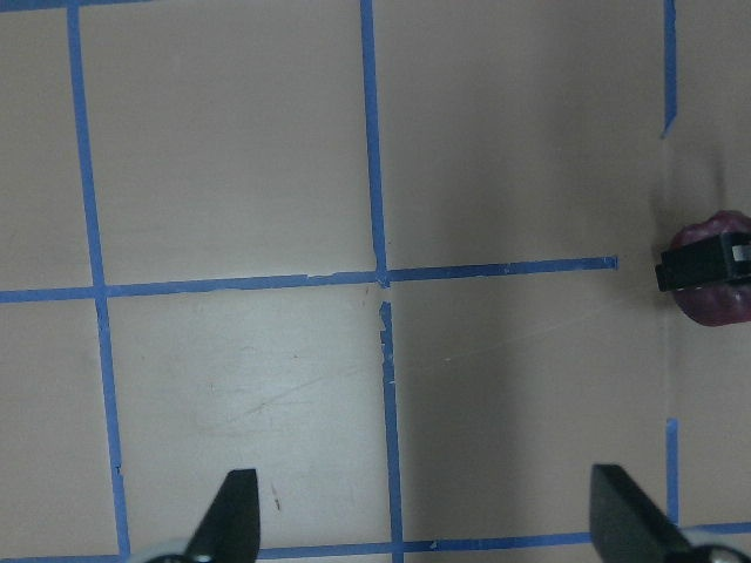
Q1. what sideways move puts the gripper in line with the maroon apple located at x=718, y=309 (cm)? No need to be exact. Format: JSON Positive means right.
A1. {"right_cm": 23}

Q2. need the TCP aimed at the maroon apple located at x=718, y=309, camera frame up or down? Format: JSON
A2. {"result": "up"}

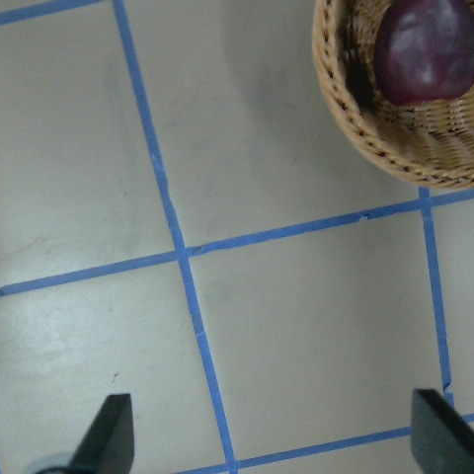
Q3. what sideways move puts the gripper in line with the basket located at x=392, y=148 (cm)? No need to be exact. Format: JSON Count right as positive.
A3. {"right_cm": 11}

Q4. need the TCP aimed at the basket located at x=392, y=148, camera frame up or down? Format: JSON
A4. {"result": "up"}

